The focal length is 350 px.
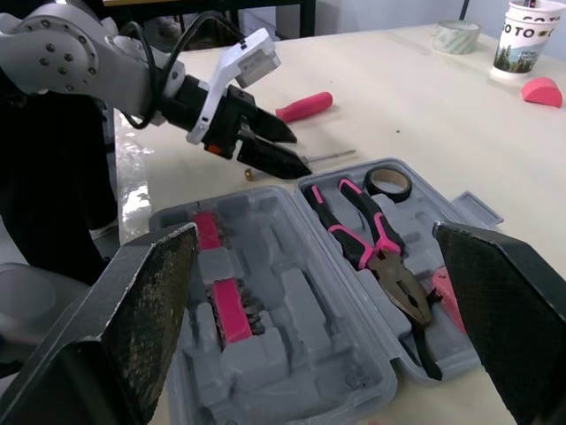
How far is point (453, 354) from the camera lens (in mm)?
201

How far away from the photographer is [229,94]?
1.022 feet

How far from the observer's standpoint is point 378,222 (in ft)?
0.895

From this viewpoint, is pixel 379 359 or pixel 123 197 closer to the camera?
pixel 379 359

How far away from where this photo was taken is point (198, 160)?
1.246 feet

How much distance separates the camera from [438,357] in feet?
0.657

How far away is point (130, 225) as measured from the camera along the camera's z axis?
0.307 meters

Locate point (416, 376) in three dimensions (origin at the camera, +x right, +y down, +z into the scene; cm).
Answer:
(7.6, 9.1, 19.0)

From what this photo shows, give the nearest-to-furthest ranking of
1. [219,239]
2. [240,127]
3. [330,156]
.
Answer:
1. [219,239]
2. [240,127]
3. [330,156]

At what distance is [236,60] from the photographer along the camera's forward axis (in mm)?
280

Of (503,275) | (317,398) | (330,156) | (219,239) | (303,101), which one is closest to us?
(503,275)

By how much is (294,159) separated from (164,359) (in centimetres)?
27.8

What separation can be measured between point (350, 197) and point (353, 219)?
25 mm

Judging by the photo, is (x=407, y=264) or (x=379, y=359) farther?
(x=407, y=264)

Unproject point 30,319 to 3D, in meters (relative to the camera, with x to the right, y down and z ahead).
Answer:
(-0.231, 0.098, 0.316)

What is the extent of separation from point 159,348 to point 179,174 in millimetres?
307

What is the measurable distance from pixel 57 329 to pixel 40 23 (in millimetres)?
276

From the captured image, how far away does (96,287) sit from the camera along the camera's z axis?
0.062 metres

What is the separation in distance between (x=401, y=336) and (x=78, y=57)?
300 millimetres

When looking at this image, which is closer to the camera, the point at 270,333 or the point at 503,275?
the point at 503,275

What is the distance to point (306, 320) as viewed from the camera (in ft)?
0.712

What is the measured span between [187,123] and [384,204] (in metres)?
0.188

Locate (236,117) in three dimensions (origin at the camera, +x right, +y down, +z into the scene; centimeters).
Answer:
(-4.1, -8.8, 31.8)
